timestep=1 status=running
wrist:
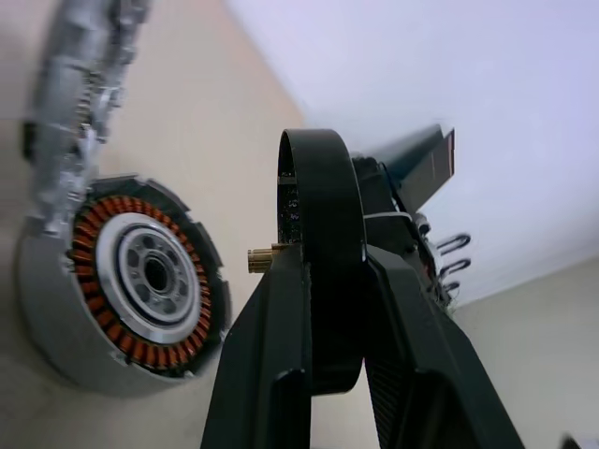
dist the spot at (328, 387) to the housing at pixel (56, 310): 3.6 in.
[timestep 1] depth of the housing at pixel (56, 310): 4.6 in.
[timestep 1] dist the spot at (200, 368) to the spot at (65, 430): 2.1 in.
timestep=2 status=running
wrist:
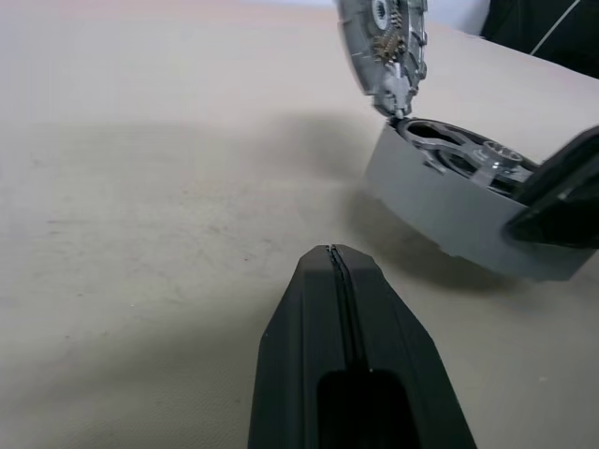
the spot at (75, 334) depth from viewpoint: 4.5 in.
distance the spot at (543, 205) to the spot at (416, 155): 1.8 in.
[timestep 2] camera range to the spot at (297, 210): 7.1 in.
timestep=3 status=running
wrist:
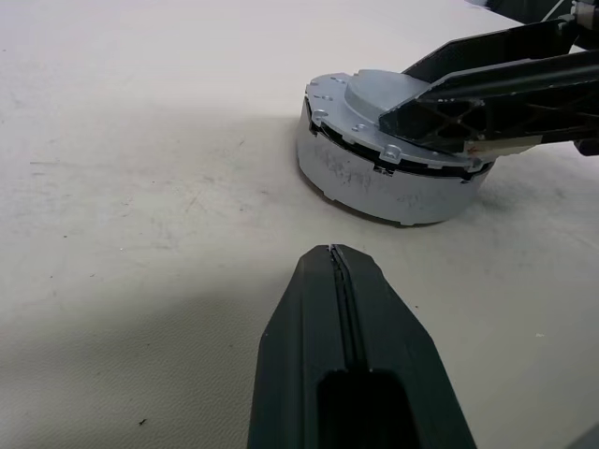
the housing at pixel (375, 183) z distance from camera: 5.6 in.
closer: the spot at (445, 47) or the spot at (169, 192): The spot at (169, 192).
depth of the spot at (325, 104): 6.2 in.
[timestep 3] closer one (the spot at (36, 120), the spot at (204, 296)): The spot at (204, 296).
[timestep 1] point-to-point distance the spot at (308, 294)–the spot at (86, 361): 3.8 in.
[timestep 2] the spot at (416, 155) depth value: 5.5 in.
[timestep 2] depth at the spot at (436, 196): 5.3 in.
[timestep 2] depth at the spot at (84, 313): 4.7 in.
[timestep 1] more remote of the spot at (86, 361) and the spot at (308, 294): The spot at (86, 361).
